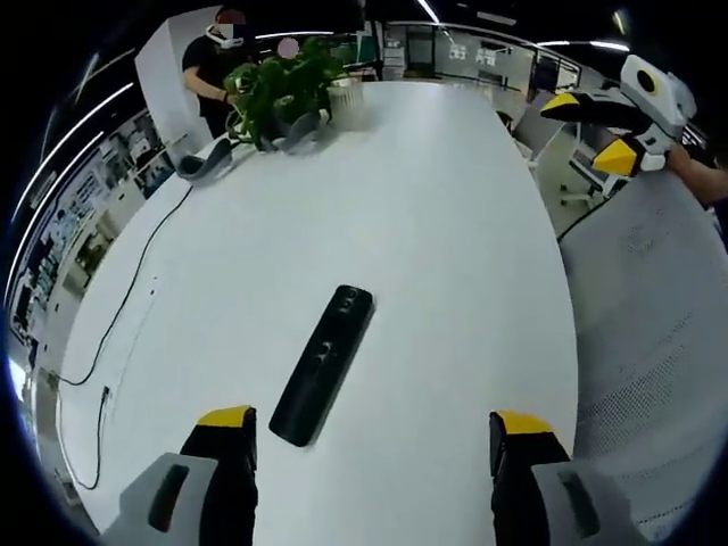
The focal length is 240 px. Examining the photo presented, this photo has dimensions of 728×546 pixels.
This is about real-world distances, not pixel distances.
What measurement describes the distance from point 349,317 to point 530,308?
0.608 ft

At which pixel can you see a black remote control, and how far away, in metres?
(322,364), 0.192 metres

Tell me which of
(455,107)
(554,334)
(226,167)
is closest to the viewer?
(554,334)

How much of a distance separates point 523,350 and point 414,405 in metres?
0.12

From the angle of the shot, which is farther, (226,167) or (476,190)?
(226,167)

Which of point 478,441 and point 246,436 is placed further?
point 478,441

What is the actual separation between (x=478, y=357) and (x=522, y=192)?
11.67 inches

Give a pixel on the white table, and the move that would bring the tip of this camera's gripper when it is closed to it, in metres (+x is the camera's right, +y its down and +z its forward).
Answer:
(455,228), offset (0.100, -0.130, 0.156)

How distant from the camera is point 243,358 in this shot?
0.21 metres

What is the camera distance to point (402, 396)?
7.26 inches

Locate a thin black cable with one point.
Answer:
(120, 308)

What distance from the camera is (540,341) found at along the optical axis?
0.20 metres

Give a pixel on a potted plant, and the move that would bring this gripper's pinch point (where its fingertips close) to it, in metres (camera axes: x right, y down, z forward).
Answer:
(284, 97), offset (-0.210, -0.501, 0.264)

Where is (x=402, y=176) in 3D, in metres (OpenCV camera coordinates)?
(0.040, -0.182, 0.348)

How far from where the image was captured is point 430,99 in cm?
66.7

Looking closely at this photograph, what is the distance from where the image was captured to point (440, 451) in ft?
0.51

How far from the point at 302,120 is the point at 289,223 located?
0.849 ft

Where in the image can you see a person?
(211, 68)

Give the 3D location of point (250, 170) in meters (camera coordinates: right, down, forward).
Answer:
(-0.279, -0.270, 0.429)

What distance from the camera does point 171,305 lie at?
252 mm

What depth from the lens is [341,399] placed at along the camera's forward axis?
0.19 meters

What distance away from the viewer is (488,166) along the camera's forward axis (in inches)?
14.33
